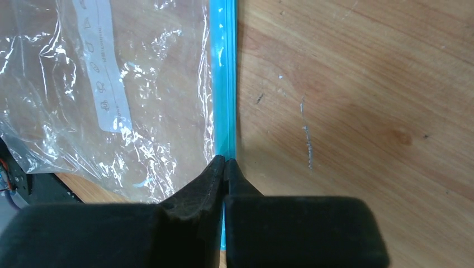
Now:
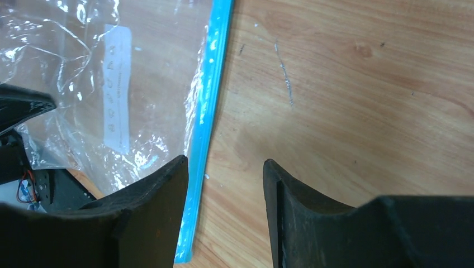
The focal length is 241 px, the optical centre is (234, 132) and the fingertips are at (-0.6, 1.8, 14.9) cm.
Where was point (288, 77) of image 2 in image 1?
[310, 141]
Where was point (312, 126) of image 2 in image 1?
[330, 194]
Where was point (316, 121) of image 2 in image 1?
[335, 190]
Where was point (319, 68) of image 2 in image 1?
[348, 142]
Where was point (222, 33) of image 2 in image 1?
[230, 70]
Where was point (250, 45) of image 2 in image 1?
[271, 97]
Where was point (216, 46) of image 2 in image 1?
[226, 87]
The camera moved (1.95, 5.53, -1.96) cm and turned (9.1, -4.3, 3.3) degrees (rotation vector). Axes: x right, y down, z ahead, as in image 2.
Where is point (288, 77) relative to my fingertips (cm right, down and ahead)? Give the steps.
Match in image 1: (310, 141)
Lens distortion: small
Corrected for the turn = (310, 141) rotated by (-9.1, 4.3, -3.3) degrees = (334, 175)
Parallax in y = 175 − 77 = 98 px
Pixels from centre = 175 − 132 = 43 px
Depth = (focal length × move down − pixels from centre × move ahead) ÷ parallax = (241 × 5.53 − 43 × (-1.96)) ÷ 98 = (1332.73 − (-84.28)) ÷ 98 = 1417.01 ÷ 98 = 14.5 cm
Right of the camera = (x − centre x) × depth ÷ focal length = (288 − 234) × 14.5 ÷ 241 = 3.2 cm
Down from the camera = (y − centre y) × depth ÷ focal length = (77 − 132) × 14.5 ÷ 241 = -3.3 cm
Offset = (right, down, depth) − fingertips = (3.2, -3.3, 14.5) − (-0.6, 1.8, 14.9) = (3.8, -5.1, -0.4) cm
Is that point where the fingertips would close? no
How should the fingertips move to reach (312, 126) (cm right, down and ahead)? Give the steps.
Match in image 1: (330, 194)
Lens distortion: small
Corrected for the turn = (330, 194) rotated by (-9.1, 4.3, -3.3) degrees = (363, 233)
Parallax in y = 233 − 126 = 107 px
Pixels from centre = 233 − 132 = 101 px
Depth = (focal length × move down − pixels from centre × move ahead) ÷ parallax = (241 × 5.53 − 101 × (-1.96)) ÷ 107 = (1332.73 − (-197.96)) ÷ 107 = 1530.69 ÷ 107 = 14.3 cm
Right of the camera = (x − centre x) × depth ÷ focal length = (312 − 234) × 14.3 ÷ 241 = 4.6 cm
Down from the camera = (y − centre y) × depth ÷ focal length = (126 − 132) × 14.3 ÷ 241 = -0.4 cm
Offset = (right, down, depth) − fingertips = (4.6, -0.4, 14.3) − (-0.6, 1.8, 14.9) = (5.2, -2.2, -0.6) cm
Is that point where the fingertips would close? no
